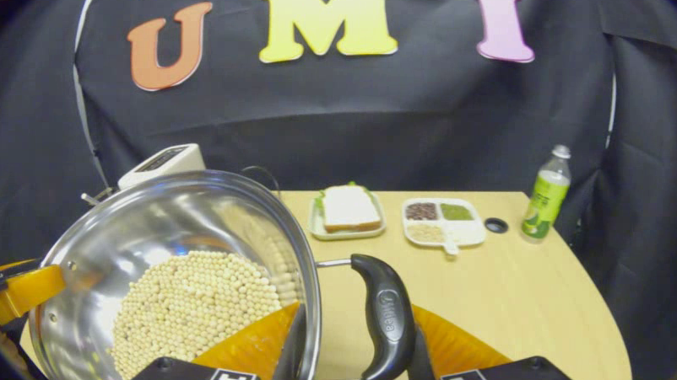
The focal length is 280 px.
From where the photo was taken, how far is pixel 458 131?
0.69 meters

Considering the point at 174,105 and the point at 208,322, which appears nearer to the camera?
the point at 208,322

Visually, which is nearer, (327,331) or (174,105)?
(327,331)

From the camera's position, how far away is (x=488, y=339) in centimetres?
26.8

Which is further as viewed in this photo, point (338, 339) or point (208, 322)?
point (338, 339)

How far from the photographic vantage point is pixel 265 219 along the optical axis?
190mm

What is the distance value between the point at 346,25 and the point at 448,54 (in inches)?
11.20

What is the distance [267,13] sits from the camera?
1.935 ft

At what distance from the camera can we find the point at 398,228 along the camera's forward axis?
0.52m

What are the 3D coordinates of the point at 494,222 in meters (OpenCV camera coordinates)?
(0.328, 0.074, 0.501)

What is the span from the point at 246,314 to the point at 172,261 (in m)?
0.11

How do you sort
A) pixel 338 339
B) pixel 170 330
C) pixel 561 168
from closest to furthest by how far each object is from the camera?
1. pixel 170 330
2. pixel 338 339
3. pixel 561 168

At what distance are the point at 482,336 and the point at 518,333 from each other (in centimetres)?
5.7

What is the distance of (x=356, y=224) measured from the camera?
0.50m

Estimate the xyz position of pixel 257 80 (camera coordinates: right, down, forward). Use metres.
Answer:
(-0.226, -0.349, 0.678)

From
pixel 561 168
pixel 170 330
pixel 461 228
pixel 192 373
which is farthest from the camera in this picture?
pixel 461 228

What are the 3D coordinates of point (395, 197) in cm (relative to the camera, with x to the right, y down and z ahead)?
(13.4, 2.0, 62.6)

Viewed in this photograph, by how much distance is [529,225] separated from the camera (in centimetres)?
42.0

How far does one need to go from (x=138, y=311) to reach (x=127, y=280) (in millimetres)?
49

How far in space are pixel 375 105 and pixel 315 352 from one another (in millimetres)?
690

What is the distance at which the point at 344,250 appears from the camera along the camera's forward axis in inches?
18.83

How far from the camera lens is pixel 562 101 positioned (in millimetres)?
571

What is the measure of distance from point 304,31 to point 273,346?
2.542ft
